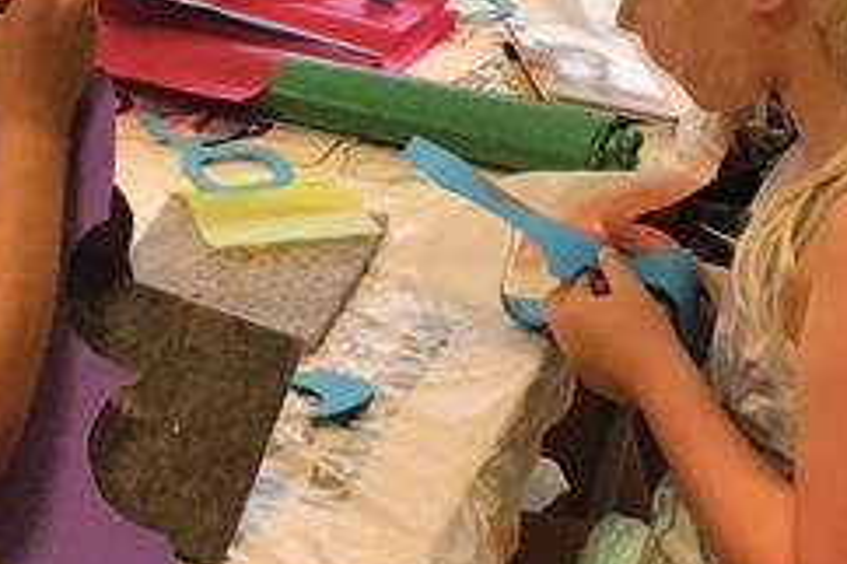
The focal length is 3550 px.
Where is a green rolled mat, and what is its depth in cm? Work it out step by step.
Pixel: (449, 117)
Edge pixels: (264, 89), (635, 148)
Size in the image = √((635 - 264)² + (148 - 89)²) = 376 px
Physical size ≈ 23.5 cm
Depth = focal length × physical size / size in the image = 3550 × 23.5 / 376 = 221.9 cm
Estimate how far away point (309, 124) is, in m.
2.260
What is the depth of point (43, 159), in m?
1.876
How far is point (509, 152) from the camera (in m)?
2.203
